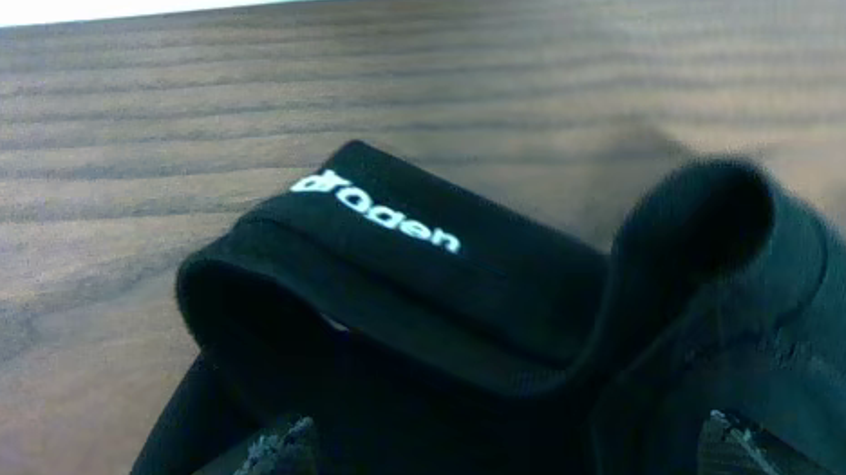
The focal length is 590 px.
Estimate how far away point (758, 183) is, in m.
0.103
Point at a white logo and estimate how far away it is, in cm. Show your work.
Position in the image: (324, 181)
Edges: (306, 178), (456, 237)
Apparent size = sqrt((456 - 306)**2 + (237 - 178)**2) = 161 px
Real size ~ 3.4 cm
Depth = focal length * real size / apparent size = 590 * 3.4 / 161 = 12.5 cm
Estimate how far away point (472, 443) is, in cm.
11.0
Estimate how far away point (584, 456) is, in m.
0.109
